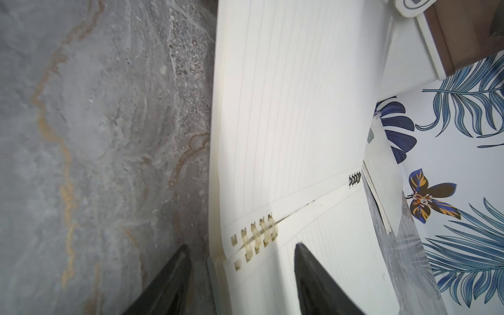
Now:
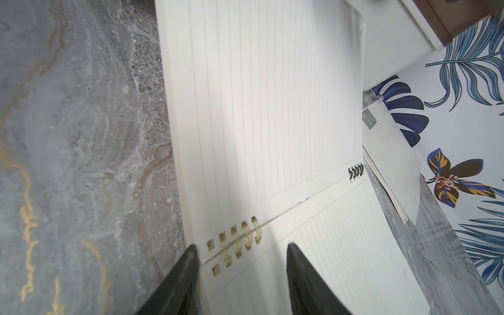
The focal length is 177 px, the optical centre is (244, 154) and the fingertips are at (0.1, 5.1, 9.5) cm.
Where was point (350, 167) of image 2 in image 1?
[350, 174]
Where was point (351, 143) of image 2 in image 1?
[355, 152]
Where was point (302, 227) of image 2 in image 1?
[308, 228]
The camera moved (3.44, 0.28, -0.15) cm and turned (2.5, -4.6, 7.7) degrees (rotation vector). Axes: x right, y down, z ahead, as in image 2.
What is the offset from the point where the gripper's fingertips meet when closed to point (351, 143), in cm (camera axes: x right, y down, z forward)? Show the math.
Same point in image 1: (355, 152)
Lens distortion: small
Corrected for the turn = (355, 152) rotated by (-2.5, 4.6, -7.7) degrees = (375, 143)
Disparity in x = 375 - 351 = 24 px
Pixels from centre = 375 - 244 = 131 px
Depth = (focal length * move right - pixels from centre * move ahead) / disparity = (177 * 3.44 - 131 * (-0.15)) / 24 = (608.88 - (-19.65)) / 24 = 628.53 / 24 = 26.2 cm
Right of the camera = (x - centre x) * depth / focal length = (351 - 244) * 26.2 / 177 = 15.8 cm
Down from the camera = (y - centre y) * depth / focal length = (143 - 154) * 26.2 / 177 = -1.6 cm
From the fingertips = (right, down, depth) - fingertips = (15.8, -1.6, 26.2) - (0.1, 5.1, 9.5) = (15.7, -6.7, 16.7) cm
Between the fingers? no
